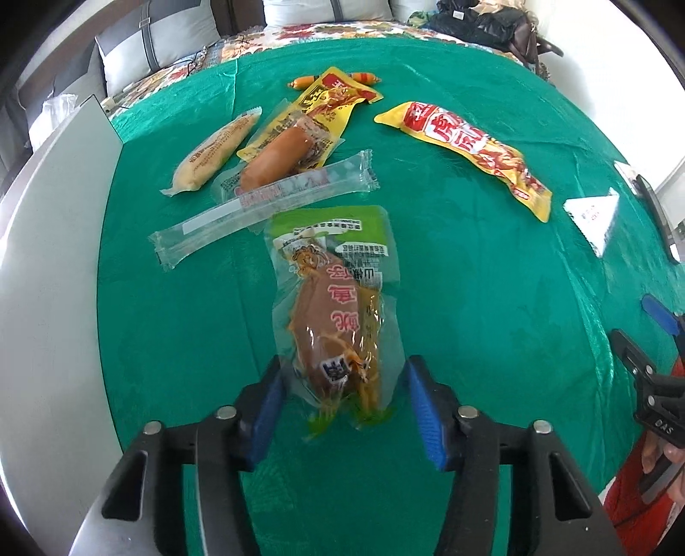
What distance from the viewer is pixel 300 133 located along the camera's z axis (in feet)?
0.513

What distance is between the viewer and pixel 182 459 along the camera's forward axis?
6.2 cm

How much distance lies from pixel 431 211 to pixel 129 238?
9.07 inches

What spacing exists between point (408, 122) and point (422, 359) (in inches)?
7.37

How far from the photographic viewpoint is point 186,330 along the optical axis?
0.131 m

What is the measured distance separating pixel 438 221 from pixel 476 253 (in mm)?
32

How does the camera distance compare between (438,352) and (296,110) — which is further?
(296,110)

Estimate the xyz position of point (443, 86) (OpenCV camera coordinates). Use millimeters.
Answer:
(120, -256, 233)

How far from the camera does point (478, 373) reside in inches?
4.80

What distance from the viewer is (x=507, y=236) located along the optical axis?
15.2 cm

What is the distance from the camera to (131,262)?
0.148m

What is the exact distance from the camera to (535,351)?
125mm

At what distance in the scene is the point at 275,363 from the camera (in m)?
0.107

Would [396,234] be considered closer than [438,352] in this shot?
No

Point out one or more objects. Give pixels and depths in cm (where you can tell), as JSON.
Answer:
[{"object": "sausage pack", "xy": [278, 158], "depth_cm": 15.1}, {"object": "brown chicken leg", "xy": [338, 316], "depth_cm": 10.7}, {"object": "white board", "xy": [46, 273]}, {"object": "long clear stick pack", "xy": [266, 210]}, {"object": "pale bread roll pack", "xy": [213, 154], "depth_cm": 16.5}, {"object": "green cloth", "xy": [471, 299], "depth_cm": 13.7}]

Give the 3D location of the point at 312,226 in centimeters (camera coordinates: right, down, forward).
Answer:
(-1.8, -3.7, 13.8)

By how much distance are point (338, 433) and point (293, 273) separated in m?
0.081
